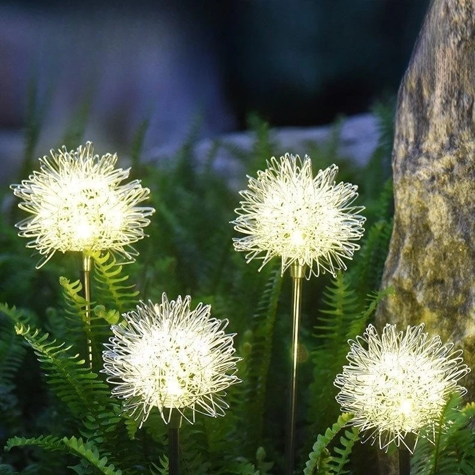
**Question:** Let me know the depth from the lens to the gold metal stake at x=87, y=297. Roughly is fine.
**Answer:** Looks like 89 cm.

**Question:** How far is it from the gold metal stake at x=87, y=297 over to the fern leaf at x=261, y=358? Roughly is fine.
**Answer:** Just about 19 cm.

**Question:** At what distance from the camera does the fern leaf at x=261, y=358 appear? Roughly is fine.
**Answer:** Its depth is about 98 cm.

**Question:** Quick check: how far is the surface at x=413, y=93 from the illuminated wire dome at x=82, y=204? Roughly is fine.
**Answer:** Somewhere around 30 cm.

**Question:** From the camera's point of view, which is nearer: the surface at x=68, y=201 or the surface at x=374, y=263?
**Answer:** It's the surface at x=68, y=201.

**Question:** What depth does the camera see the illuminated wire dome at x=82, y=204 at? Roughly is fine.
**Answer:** Approximately 87 cm.

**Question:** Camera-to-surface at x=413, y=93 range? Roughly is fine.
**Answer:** Depth: 90 cm.

